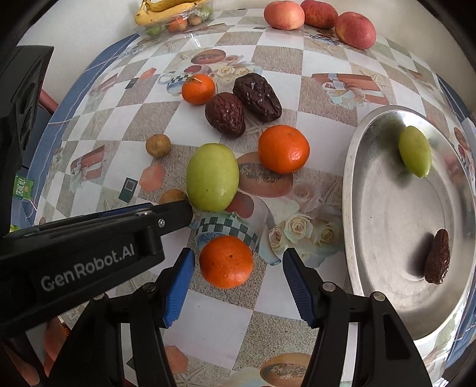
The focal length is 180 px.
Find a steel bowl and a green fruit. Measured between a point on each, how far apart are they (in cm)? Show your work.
Steel bowl: pixel (394, 211), depth: about 12.3 cm
Green fruit: pixel (212, 170), depth: about 12.1 cm
Gap in the image plane: about 16.5 cm
Depth gap = 12.3 - 12.1 = 0.2 cm
Distance = sqrt(gap in the image plane^2 + depth gap^2) = sqrt(16.5^2 + 0.2^2) = 16.5 cm
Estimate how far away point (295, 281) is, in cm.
8.8
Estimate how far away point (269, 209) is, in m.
0.142
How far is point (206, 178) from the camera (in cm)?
12.0
